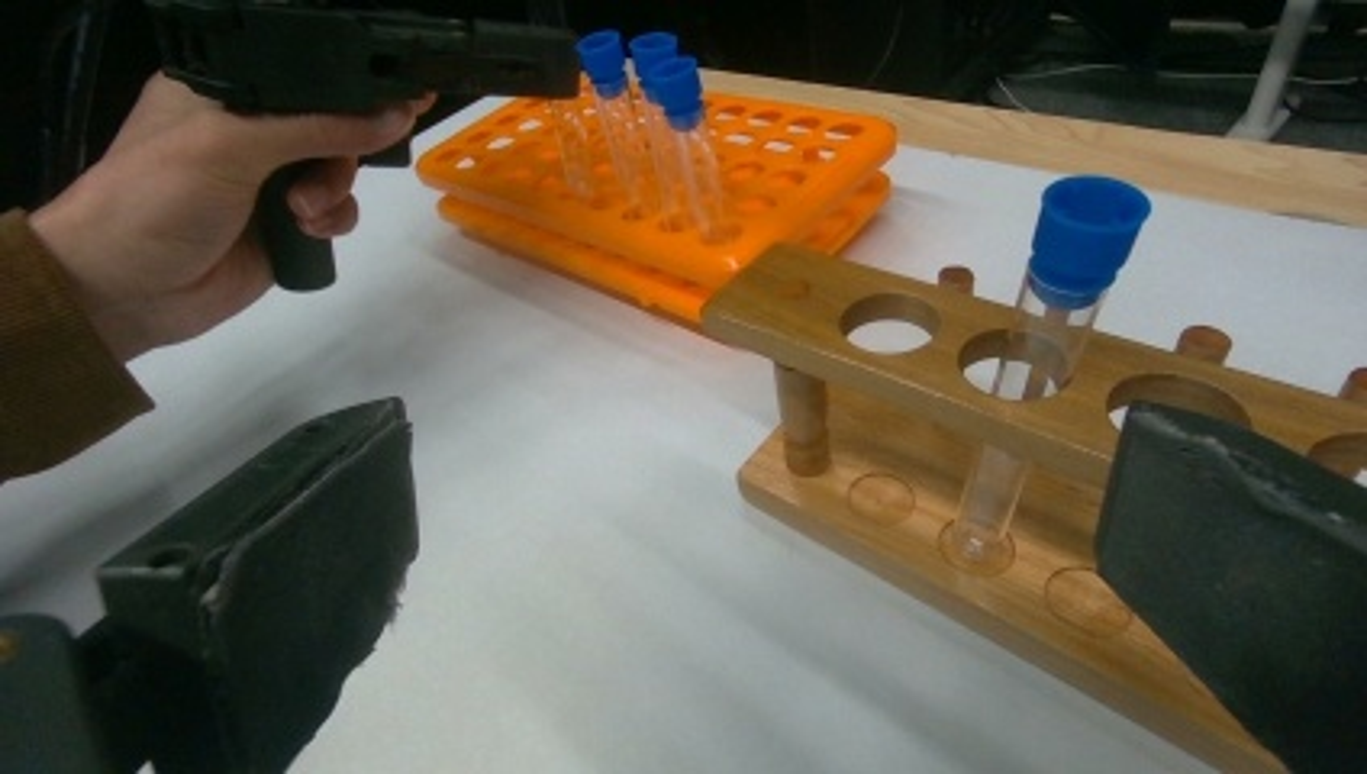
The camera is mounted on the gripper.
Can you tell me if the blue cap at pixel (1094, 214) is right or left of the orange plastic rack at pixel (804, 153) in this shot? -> right
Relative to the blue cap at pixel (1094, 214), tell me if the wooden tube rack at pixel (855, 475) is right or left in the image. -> left
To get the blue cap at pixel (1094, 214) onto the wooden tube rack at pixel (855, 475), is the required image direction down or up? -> down
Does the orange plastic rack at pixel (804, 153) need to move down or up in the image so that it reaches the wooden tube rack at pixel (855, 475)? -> down
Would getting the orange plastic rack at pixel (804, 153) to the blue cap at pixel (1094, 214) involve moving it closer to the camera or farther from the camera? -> closer
